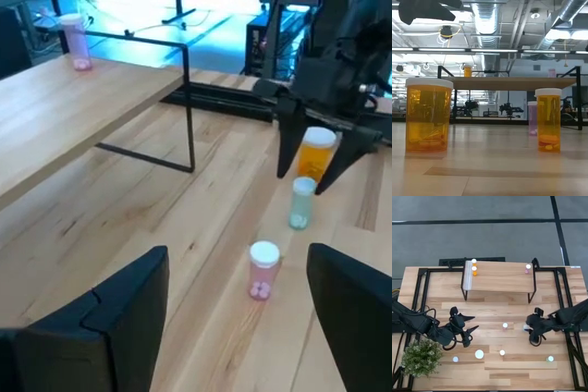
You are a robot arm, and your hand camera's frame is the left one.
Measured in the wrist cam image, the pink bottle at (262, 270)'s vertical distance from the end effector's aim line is 0.116 m down.
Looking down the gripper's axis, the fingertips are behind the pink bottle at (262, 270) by 0.185 m.
